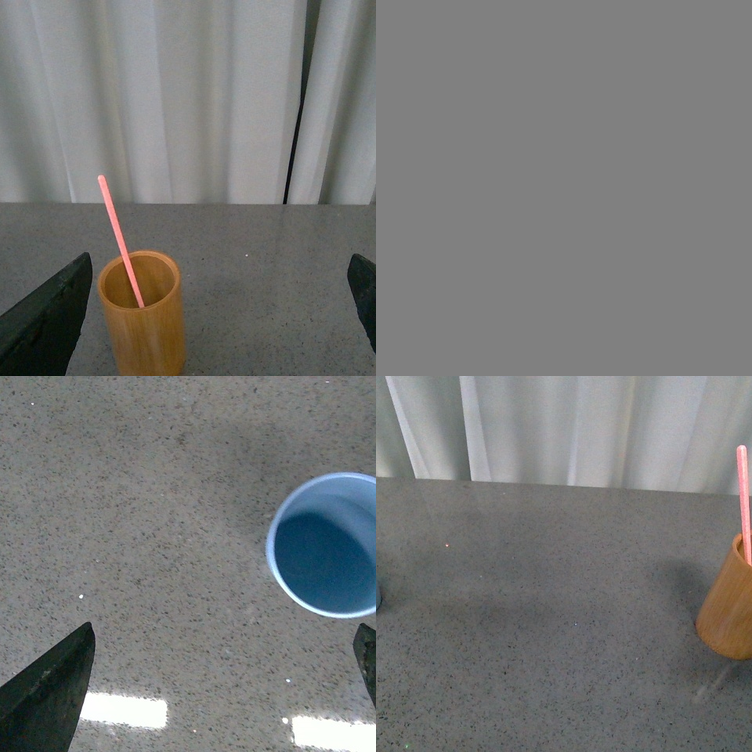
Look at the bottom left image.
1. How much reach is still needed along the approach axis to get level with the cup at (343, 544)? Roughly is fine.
The cup at (343, 544) is 15 centimeters ahead.
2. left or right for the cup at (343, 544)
Easy: right.
